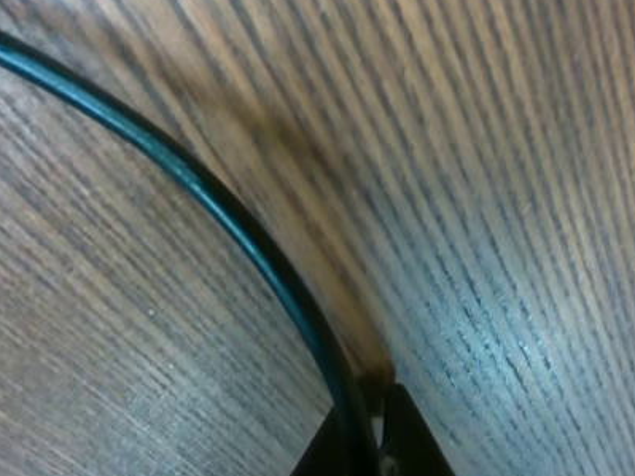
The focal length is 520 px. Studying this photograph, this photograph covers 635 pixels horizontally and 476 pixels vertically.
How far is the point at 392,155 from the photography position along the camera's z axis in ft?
0.245

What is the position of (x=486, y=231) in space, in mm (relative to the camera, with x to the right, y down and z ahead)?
(28, -1, 82)

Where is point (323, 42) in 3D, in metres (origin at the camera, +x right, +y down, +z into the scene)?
(0.001, -0.025, 0.067)

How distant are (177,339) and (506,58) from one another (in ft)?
0.222

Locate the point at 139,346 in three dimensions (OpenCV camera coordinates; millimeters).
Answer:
(-29, 18, 89)

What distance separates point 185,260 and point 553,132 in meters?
0.059

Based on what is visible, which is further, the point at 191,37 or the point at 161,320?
the point at 161,320

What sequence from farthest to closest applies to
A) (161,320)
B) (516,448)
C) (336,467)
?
(516,448) > (161,320) > (336,467)

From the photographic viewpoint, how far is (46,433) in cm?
9.7

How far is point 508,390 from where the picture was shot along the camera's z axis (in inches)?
3.95

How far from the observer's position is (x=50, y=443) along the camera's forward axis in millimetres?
99

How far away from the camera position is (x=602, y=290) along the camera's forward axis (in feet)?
0.293

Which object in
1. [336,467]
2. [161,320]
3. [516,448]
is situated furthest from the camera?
[516,448]

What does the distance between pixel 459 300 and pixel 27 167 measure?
0.224ft

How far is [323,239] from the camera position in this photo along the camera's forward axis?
0.081 meters

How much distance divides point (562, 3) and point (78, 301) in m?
0.083

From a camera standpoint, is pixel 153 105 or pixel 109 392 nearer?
pixel 153 105

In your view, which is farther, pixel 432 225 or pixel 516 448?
pixel 516 448

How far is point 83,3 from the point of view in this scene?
64 millimetres

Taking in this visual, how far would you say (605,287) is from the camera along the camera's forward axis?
0.089 metres

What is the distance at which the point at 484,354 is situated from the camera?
9.5 cm

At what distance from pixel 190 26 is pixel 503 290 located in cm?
6.4
